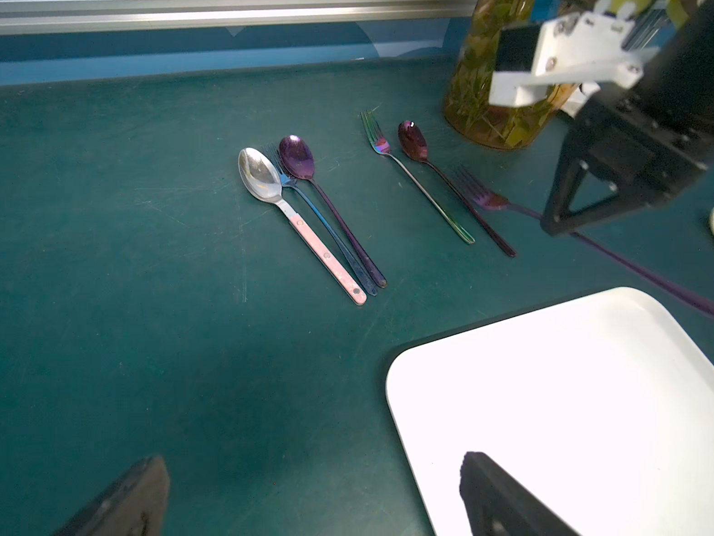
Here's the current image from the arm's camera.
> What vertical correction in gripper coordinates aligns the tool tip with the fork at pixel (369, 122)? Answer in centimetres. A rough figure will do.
Up 8 centimetres.
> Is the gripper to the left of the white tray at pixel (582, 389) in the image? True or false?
True.
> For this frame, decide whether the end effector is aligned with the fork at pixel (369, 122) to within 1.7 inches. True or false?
False.
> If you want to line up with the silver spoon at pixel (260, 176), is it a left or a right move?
Left.
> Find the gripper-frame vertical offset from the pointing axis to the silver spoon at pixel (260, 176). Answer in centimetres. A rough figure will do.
Up 3 centimetres.
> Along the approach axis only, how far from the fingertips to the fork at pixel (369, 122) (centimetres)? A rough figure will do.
40 centimetres.
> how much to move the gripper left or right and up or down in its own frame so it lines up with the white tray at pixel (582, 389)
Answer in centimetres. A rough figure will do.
Right 24 centimetres, then down 11 centimetres.
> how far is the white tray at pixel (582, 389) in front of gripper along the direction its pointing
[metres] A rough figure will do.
0.14 metres.
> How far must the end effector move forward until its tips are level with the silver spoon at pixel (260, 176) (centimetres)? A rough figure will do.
28 centimetres.
